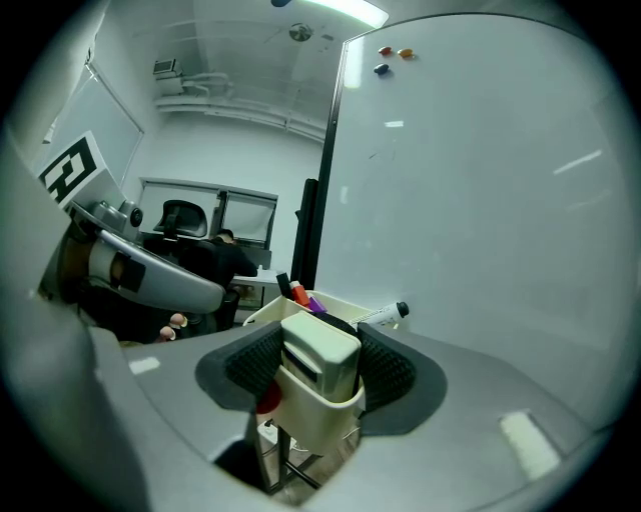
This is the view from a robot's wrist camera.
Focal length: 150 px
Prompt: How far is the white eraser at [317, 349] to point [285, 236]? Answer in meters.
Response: approx. 2.017 m

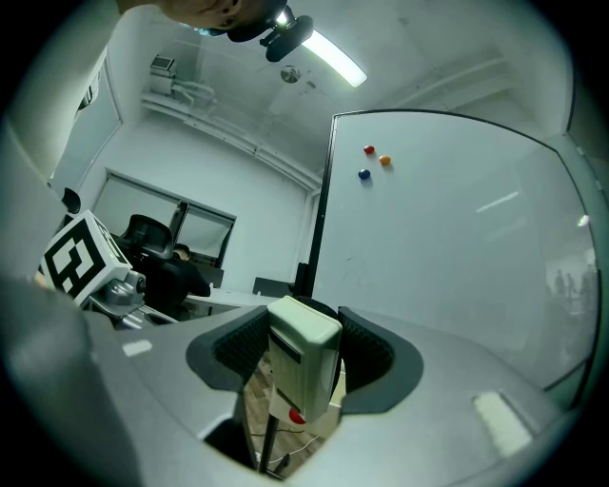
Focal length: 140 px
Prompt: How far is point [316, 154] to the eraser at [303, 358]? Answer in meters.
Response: approx. 3.052 m

